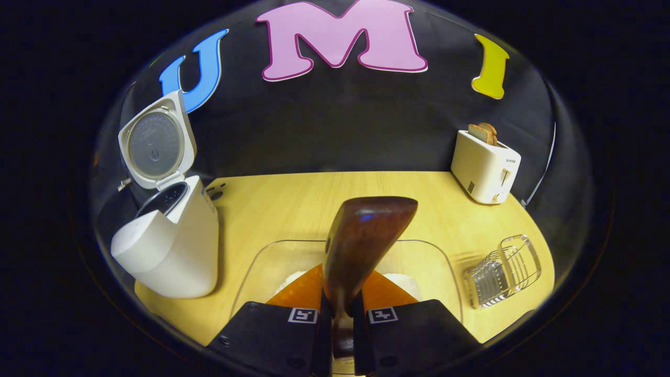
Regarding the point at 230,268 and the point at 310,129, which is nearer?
the point at 230,268

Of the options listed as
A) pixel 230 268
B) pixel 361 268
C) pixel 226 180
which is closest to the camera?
pixel 361 268

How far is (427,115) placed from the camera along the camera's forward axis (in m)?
0.33

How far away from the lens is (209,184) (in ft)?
1.88

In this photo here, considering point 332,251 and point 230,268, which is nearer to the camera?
point 332,251

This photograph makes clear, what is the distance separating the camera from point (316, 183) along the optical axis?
1.554ft

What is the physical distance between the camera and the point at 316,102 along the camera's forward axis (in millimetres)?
328

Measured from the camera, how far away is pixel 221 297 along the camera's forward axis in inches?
7.44

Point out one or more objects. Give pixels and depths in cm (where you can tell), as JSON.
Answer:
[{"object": "white toaster", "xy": [483, 167]}, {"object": "cooker", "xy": [167, 246]}, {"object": "wire chopstick holder", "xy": [502, 272]}, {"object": "dark wooden spoon", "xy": [366, 231], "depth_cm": 6.4}, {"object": "wooden table", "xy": [293, 199], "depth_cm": 42.1}]

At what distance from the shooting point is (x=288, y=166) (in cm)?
50.7

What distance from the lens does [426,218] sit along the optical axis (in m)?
0.31

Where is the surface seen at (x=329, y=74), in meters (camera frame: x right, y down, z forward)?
(-0.015, -0.283, 0.268)

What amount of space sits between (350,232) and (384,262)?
224mm

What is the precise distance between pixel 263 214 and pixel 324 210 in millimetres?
156

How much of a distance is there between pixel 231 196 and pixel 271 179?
154mm

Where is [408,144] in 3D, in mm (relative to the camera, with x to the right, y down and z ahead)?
(197, -152, 409)

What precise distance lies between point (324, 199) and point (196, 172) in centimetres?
58.1

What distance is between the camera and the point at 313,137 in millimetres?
414
